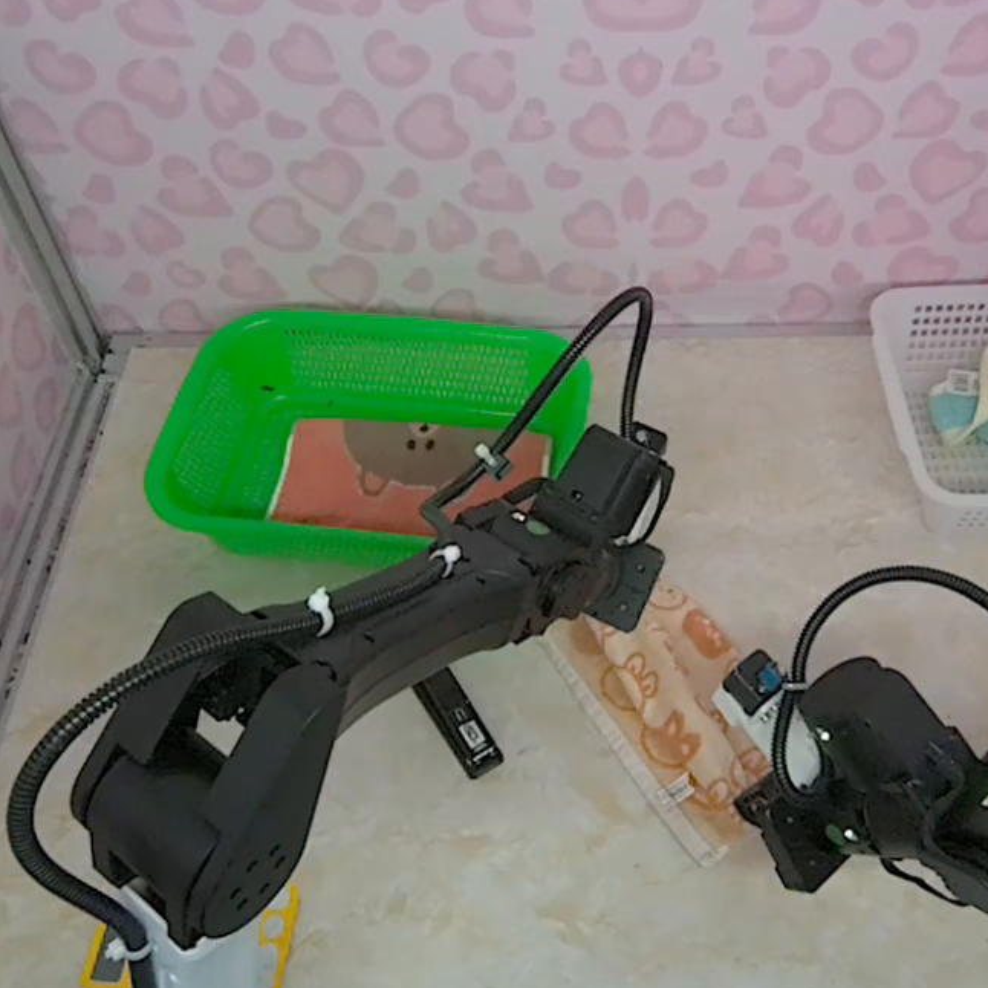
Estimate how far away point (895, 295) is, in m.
1.118
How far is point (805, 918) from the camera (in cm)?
85.0
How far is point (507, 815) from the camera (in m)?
0.902
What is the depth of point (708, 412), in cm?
116.6
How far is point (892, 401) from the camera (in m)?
1.039
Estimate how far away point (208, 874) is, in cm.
48.6
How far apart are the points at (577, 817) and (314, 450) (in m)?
0.434
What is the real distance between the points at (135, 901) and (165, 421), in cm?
58.4
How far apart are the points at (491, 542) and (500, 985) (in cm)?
36.2
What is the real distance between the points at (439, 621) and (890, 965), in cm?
47.6
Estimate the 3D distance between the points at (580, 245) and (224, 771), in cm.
78.7
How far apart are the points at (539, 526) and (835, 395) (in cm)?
57.6
